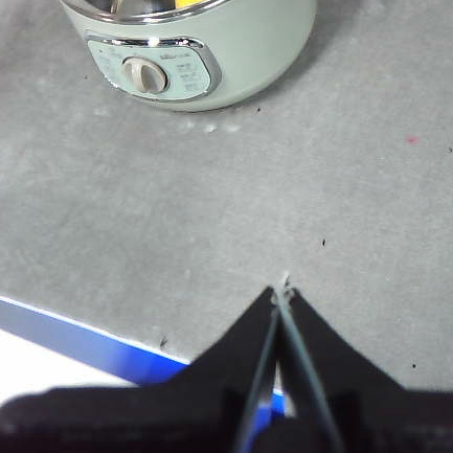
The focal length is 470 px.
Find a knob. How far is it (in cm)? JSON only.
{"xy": [142, 71], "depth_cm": 40.8}
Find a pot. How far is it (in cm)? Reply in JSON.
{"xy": [198, 54], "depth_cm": 39.8}
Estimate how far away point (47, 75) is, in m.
0.549
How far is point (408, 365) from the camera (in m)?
0.362
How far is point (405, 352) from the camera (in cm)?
36.7
